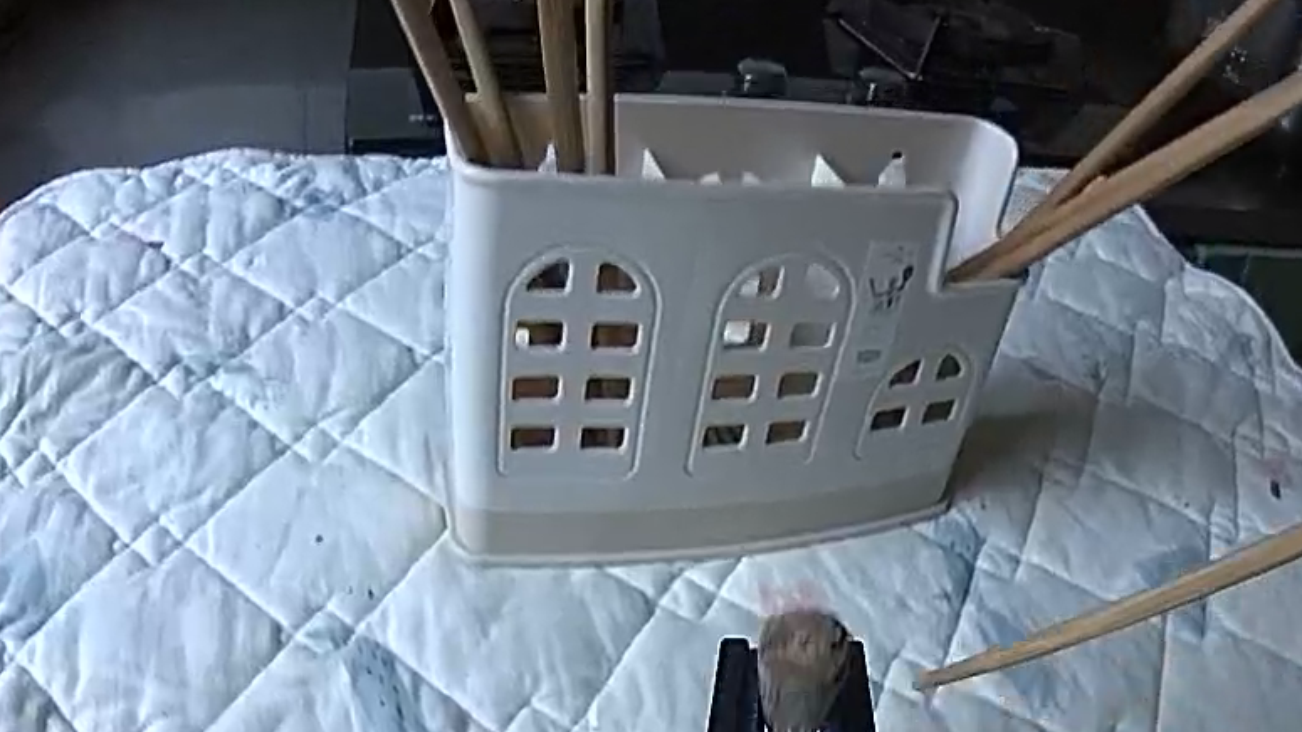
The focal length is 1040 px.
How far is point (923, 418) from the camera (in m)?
0.368
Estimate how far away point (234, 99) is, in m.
0.652
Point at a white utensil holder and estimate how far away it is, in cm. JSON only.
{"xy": [696, 351], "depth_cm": 30.9}
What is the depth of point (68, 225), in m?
0.444
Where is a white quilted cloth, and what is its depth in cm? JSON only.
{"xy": [192, 685], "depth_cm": 26.9}
